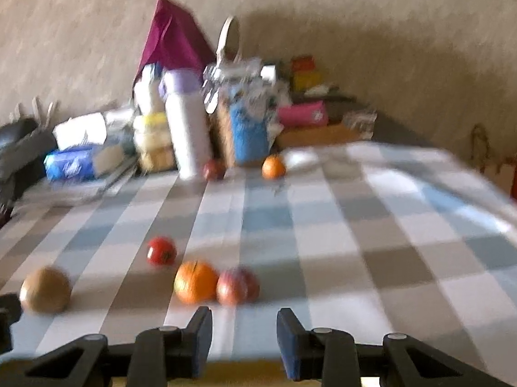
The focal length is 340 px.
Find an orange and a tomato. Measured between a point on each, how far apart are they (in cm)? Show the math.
Orange: at (194, 285), depth ≈ 29.6 cm
Tomato: at (161, 248), depth ≈ 35.5 cm
Offset across the image ≈ 5.3 cm
Depth offset = 35.5 − 29.6 = 5.9 cm
Straight-line distance = √(offset across the image² + depth offset²) = √(5.3² + 5.9²) = 7.9 cm
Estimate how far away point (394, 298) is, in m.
0.28
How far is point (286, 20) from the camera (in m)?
1.40
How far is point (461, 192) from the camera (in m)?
0.43
